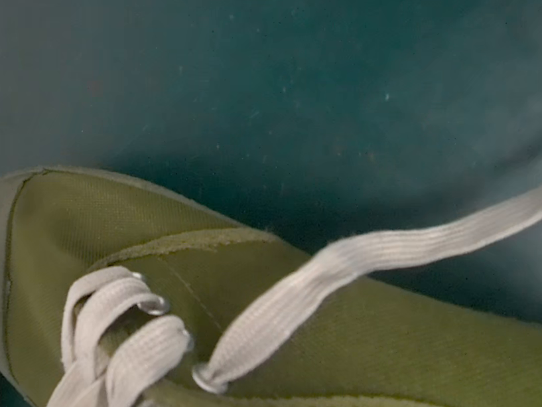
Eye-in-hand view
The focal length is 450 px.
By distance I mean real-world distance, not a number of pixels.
Can you estimate how far the point at (496, 87) is from the point at (90, 276)? about 14.4 centimetres
What is the Euclidean distance between the point at (301, 214) and the point at (284, 88)? about 4.7 centimetres
Tell me the distance between the point at (69, 39) and the point at (495, 14). about 16.2 centimetres
Estimate depth: the point at (284, 88). about 18.7 centimetres
Camera-to-point at (90, 276) range? about 10.4 centimetres
Range to the point at (69, 39)? about 19.7 centimetres
What distance is the point at (501, 164) from the camera at? about 18.0 centimetres
